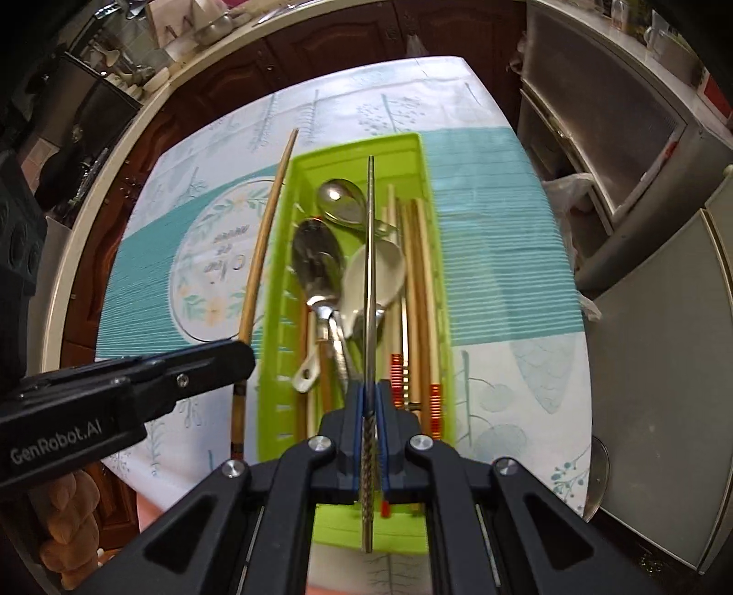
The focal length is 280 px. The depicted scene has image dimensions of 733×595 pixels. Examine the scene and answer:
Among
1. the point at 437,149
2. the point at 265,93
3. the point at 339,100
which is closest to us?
the point at 437,149

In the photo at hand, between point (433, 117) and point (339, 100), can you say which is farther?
point (339, 100)

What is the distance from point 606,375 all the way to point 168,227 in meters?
0.906

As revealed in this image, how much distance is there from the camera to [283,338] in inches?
7.48

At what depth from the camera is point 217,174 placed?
1.064 feet

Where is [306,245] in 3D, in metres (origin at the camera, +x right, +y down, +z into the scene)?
(-0.045, -0.051, 0.197)

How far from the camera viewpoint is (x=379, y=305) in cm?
19.2

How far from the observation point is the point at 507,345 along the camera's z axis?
17.8cm

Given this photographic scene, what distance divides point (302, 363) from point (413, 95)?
34.6 centimetres

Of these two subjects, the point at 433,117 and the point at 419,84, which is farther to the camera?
the point at 419,84

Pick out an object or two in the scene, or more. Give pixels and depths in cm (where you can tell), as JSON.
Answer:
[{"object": "metal chopstick", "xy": [370, 256], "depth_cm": 13.9}, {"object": "nearly full green tray", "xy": [415, 151]}]

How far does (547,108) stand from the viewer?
0.459 m

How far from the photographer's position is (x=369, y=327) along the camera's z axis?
130mm

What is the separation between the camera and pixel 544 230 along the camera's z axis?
192 millimetres

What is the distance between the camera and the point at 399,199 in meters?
0.227

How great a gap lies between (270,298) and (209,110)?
3.087 feet

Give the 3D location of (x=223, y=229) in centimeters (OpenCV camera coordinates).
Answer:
(-16.6, -9.8, 28.1)

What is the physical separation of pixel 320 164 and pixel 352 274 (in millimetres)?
115
